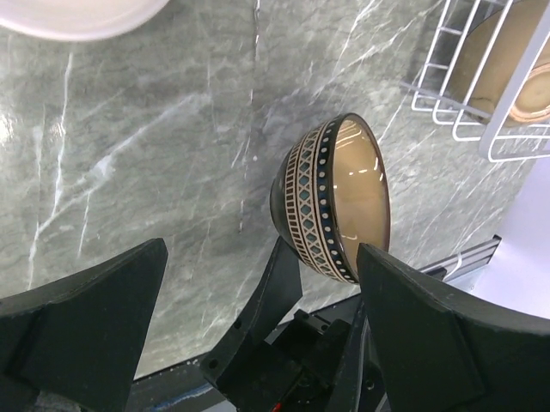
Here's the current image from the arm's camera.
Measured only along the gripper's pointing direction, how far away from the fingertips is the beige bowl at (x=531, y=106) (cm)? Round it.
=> 17 centimetres more.
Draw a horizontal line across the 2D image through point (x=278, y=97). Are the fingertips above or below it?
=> The fingertips appear below point (x=278, y=97) in the 2D image.
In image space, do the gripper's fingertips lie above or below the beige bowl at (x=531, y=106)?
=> In the frame, the gripper's fingertips are below the beige bowl at (x=531, y=106).
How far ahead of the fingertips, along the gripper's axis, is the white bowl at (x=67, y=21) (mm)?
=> The white bowl at (x=67, y=21): 74 millimetres.
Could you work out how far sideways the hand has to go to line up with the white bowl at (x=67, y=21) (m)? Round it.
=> Close to 0.09 metres to the left.
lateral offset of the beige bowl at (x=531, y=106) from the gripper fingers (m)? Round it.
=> That's 0.22 metres to the right.
